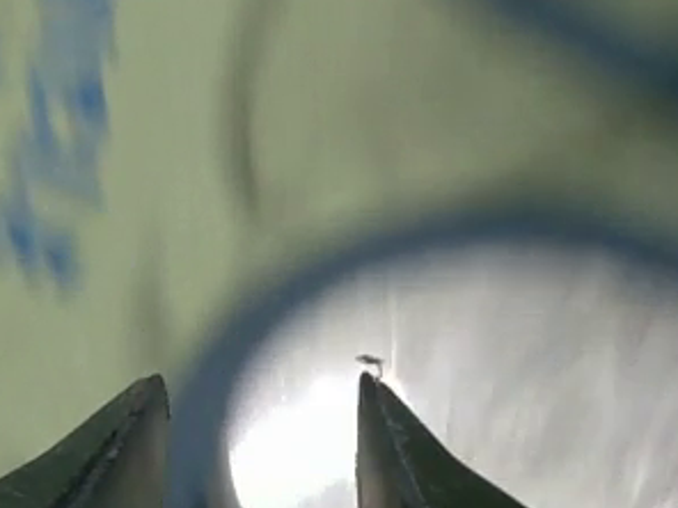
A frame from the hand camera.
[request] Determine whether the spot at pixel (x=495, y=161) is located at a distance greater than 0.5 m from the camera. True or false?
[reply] false
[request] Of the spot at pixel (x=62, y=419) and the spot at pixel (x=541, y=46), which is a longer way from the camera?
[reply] spot at pixel (x=62, y=419)
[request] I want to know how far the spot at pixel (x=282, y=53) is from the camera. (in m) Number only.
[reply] 0.230
